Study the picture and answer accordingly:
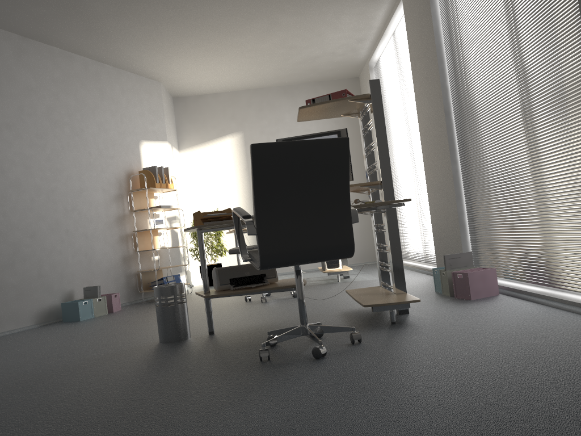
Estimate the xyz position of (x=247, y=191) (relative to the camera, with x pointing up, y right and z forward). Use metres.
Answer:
(0.43, -0.68, 7.98)

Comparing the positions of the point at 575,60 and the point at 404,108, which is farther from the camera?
the point at 404,108

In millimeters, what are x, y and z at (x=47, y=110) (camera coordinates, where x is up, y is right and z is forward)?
(1156, -2608, 5411)

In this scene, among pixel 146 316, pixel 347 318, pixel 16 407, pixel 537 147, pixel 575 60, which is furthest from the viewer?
pixel 146 316

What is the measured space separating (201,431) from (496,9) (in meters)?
3.22

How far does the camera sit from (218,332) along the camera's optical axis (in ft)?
11.3

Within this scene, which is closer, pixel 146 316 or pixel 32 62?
pixel 146 316

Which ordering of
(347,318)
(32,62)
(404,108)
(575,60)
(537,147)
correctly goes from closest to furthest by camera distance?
(575,60)
(537,147)
(347,318)
(32,62)
(404,108)

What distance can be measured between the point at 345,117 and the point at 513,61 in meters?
4.86

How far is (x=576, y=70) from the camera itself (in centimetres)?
263

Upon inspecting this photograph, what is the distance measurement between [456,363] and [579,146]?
1435 millimetres

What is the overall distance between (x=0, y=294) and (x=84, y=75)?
2708 millimetres

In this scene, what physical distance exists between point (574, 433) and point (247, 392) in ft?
3.79

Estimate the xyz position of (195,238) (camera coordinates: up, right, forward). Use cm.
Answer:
(-30, -139, 734)

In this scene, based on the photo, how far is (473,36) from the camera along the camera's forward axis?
381cm

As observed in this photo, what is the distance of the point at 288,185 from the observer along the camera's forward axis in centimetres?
241

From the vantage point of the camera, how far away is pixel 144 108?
6831 mm

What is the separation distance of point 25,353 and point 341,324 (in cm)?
222

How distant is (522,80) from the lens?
3179 mm

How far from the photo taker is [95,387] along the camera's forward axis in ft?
7.80

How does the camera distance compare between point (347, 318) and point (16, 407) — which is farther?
point (347, 318)

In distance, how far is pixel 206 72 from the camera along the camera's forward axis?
23.1 ft

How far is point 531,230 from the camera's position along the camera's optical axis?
3.30 metres
